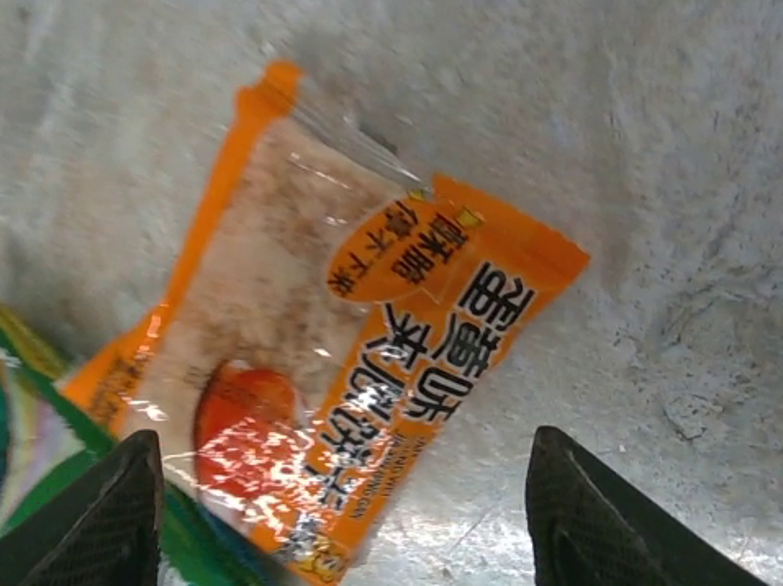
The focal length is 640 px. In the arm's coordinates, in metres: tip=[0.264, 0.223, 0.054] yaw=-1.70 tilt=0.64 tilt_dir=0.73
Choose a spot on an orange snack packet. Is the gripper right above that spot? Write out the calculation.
Orange snack packet: pixel (348, 293)
Going straight down, the gripper lands at: (428, 403)
Error right in the image ≈ -0.015 m
Error up in the image ≈ 0.020 m
Image right, in the arm's axes = (cos(yaw), sin(yaw)) = (cos(-1.70), sin(-1.70)) = (-0.129, -0.992)
Image up, in the arm's axes = (-sin(yaw), cos(yaw)) = (0.992, -0.129)
Move = error right · image right + error up · image up = -0.015 · (-0.129, -0.992) + 0.020 · (0.992, -0.129) = (0.022, 0.012) m
Target = tip + move = (0.264, 0.223) + (0.022, 0.012) = (0.286, 0.235) m
Distance to move = √(0.022² + 0.012²) = 0.025 m
Lined up (within 0.02 m)? 0.025 ≥ 0.02, so no
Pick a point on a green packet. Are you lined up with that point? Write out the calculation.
Green packet: pixel (9, 442)
Going straight down, the gripper lands at: (428, 403)
Error right in the image ≈ -0.112 m
Error up in the image ≈ -0.025 m
Image right, in the arm's axes = (cos(yaw), sin(yaw)) = (cos(-1.70), sin(-1.70)) = (-0.129, -0.992)
Image up, in the arm's axes = (-sin(yaw), cos(yaw)) = (0.992, -0.129)
Move = error right · image right + error up · image up = -0.112 · (-0.129, -0.992) + (-0.025) · (0.992, -0.129) = (-0.010, 0.114) m
Target = tip + move = (0.264, 0.223) + (-0.010, 0.114) = (0.254, 0.337) m
Distance to move = √((-0.010)² + 0.114²) = 0.114 m
Lined up (within 0.02 m)? 0.114 ≥ 0.02, so no
